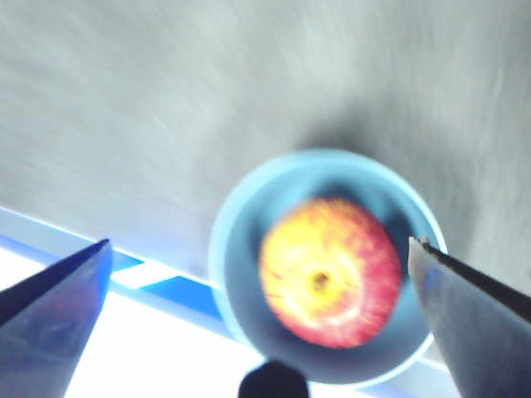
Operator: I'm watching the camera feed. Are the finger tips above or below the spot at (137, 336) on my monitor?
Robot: above
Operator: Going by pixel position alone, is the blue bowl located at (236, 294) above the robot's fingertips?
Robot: no
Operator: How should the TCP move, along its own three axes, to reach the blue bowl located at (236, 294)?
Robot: 1.7 cm left, 8.1 cm down and 8.3 cm forward
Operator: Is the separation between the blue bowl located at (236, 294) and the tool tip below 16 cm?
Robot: yes
